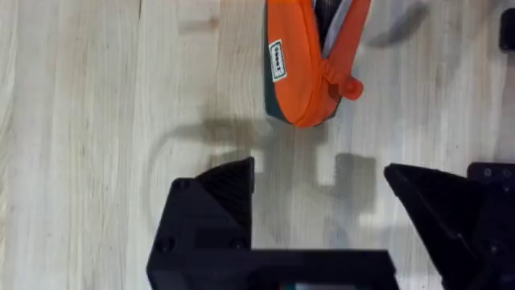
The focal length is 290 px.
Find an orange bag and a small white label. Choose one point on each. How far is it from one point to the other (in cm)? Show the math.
Orange bag: at (311, 79), depth ≈ 24.2 cm
Small white label: at (276, 45), depth ≈ 28.5 cm
Offset across the image ≈ 5.0 cm
Depth offset = 28.5 - 24.2 = 4.3 cm
Distance = √(offset across the image² + depth offset²) = √(5.0² + 4.3²) = 6.6 cm
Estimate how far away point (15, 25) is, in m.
0.334
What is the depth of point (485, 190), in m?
0.163
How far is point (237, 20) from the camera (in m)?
0.333
